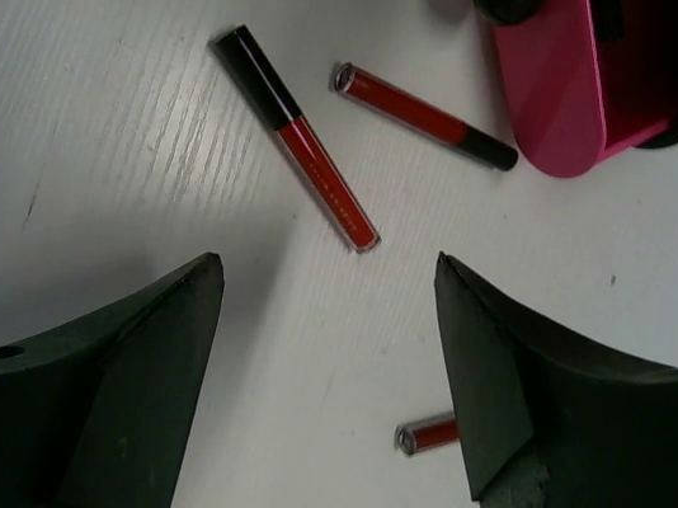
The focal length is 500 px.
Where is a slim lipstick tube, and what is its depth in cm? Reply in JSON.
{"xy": [236, 47], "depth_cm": 18.0}
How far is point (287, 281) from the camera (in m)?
0.208
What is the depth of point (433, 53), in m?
0.233
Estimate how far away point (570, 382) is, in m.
0.061
